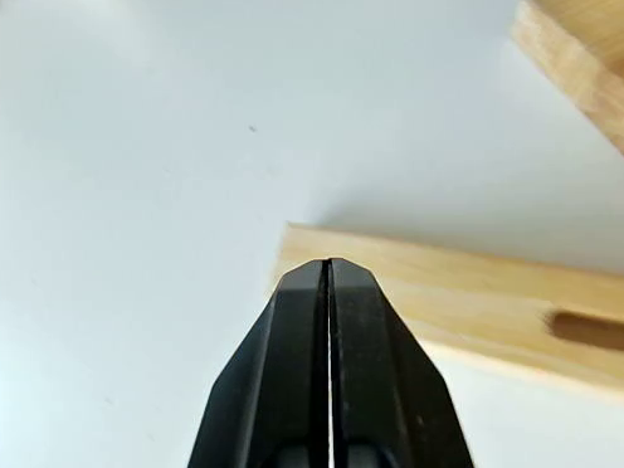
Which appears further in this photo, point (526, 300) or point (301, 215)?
point (301, 215)

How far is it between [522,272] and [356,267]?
0.195 ft

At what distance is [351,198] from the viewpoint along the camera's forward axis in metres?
0.162

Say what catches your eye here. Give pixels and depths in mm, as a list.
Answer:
- loose slotted leg (503, 315): 110 mm

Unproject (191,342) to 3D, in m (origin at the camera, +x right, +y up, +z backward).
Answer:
(-0.048, -0.044, -0.153)

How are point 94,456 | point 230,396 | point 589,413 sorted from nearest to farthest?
point 230,396 < point 589,413 < point 94,456

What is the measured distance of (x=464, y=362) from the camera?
122 mm

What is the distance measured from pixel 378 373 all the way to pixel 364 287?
21 millimetres

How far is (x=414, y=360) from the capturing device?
2.47 inches

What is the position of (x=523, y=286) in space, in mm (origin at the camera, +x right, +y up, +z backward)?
(63, -15, -112)

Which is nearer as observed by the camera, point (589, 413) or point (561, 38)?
point (589, 413)

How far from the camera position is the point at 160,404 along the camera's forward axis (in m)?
0.145

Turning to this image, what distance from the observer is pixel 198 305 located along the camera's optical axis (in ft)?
0.524

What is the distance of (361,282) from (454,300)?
5.0 centimetres

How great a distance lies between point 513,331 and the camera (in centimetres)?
10.8

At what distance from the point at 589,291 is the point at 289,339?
0.303 ft

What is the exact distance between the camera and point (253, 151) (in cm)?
19.1

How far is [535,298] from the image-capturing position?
0.360 ft
